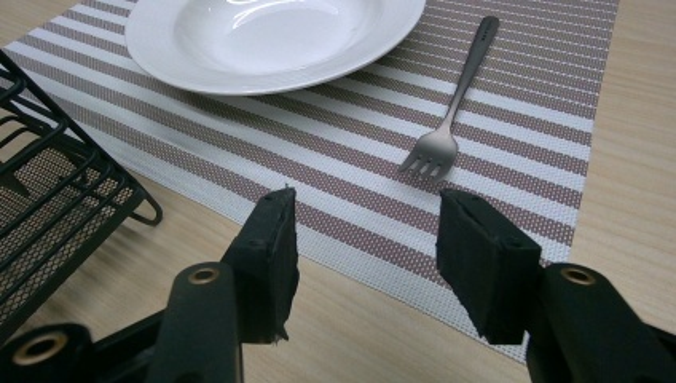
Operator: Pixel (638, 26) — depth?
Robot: 9.9 in
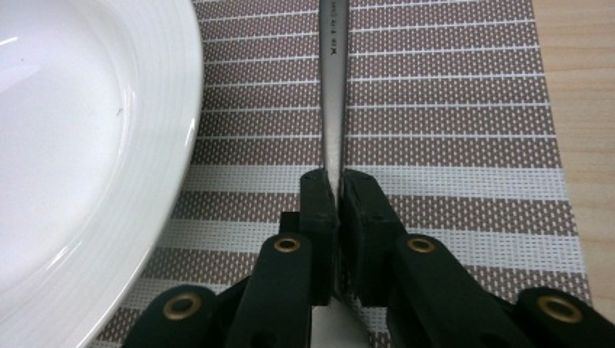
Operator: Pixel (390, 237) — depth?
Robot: 2.8 in
